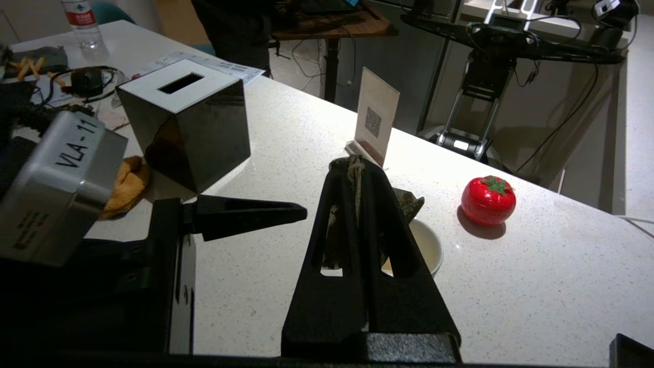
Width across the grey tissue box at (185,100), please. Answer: about 189 millimetres
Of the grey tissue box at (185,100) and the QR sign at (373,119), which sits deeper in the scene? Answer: the QR sign
